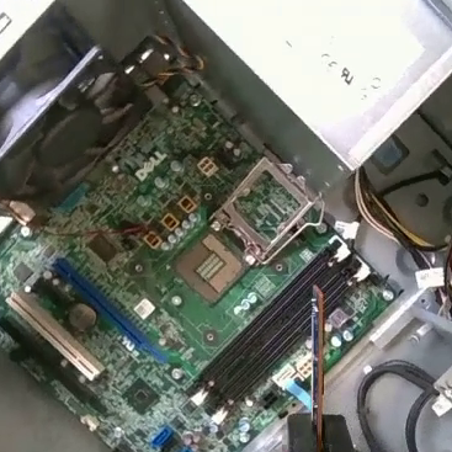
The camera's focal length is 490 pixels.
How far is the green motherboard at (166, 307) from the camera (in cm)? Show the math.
Real size ≈ 24.2 cm
Opposite edges: (68, 406), (292, 181)
Apparent size = √((292 - 68)² + (406 - 181)²) = 317 px
Distance = focal length × real size / apparent size = 490 × 24.2 / 317 = 37.4 cm
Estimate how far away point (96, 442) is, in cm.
37.5
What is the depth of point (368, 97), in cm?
21.9
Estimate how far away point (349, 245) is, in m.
0.363
